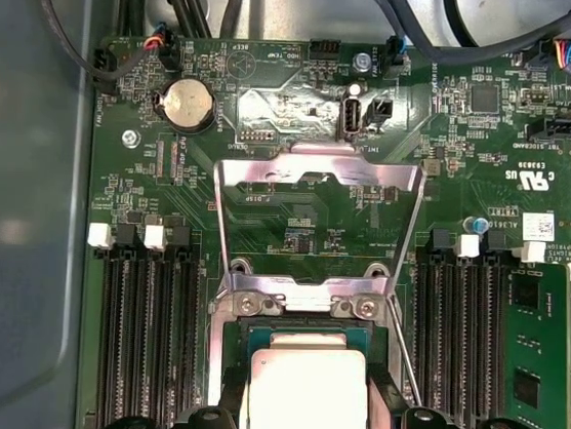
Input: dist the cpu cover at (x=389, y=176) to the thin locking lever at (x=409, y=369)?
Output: Around 7.7 centimetres, point to point.
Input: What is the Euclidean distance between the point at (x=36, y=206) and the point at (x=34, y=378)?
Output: ~5.8 centimetres
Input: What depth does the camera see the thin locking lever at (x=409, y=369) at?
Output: Looks like 15.9 centimetres.
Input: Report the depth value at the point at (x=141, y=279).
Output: The camera is 16.0 centimetres from the point at (x=141, y=279).
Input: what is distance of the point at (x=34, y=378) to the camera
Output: The camera is 13.6 centimetres from the point at (x=34, y=378).
